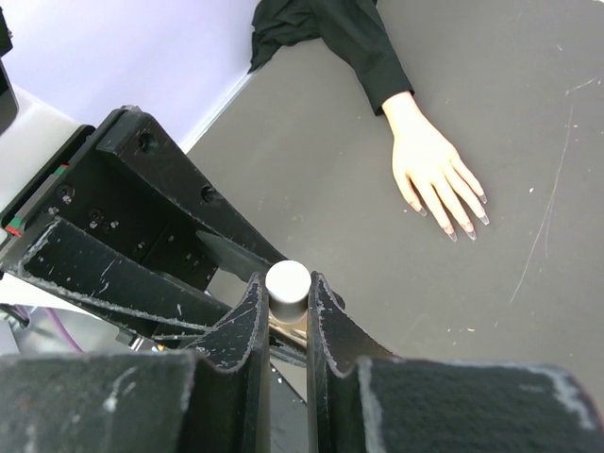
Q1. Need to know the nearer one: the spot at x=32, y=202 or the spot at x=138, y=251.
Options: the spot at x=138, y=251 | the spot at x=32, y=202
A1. the spot at x=32, y=202

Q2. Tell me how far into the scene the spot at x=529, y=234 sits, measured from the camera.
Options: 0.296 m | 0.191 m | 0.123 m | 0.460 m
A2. 0.460 m

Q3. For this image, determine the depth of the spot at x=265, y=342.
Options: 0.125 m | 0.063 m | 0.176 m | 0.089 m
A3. 0.089 m

